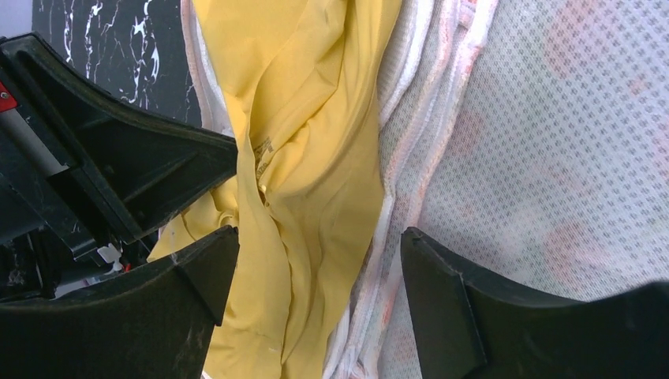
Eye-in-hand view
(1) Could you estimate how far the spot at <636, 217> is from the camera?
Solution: About 4.9 inches.
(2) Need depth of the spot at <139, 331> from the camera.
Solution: About 2.9 inches.
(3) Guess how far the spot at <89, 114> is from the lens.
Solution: About 6.1 inches.
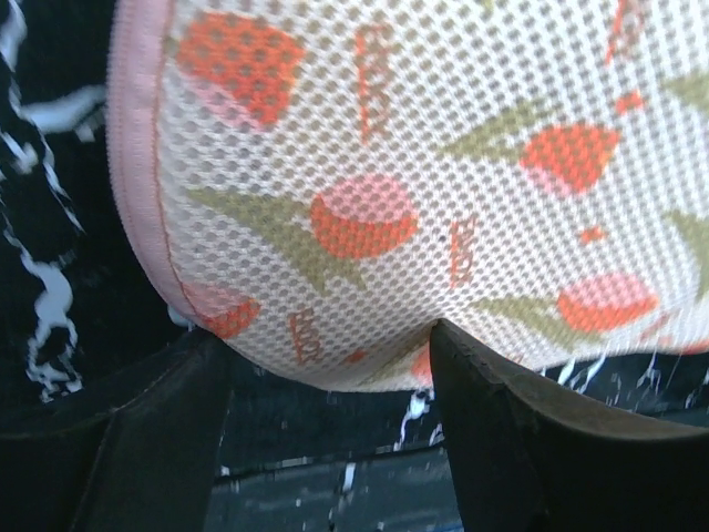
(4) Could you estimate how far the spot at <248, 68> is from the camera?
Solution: About 3.6 inches.
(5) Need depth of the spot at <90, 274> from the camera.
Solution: About 5.0 inches.
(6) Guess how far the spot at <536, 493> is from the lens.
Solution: About 2.8 inches.
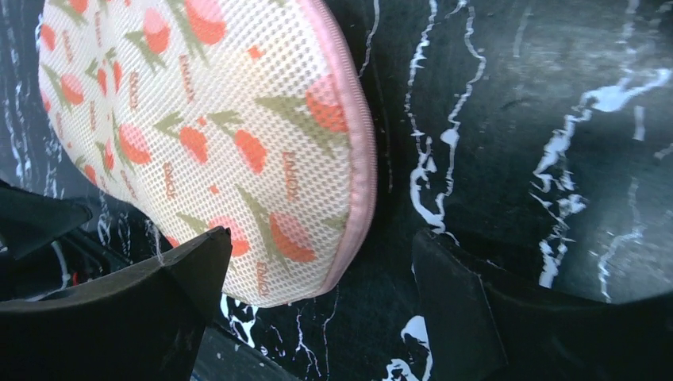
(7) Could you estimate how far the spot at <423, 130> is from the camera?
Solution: About 6.2 inches.
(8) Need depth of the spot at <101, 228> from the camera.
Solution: About 14.5 inches.
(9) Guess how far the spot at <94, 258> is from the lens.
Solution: About 15.5 inches.
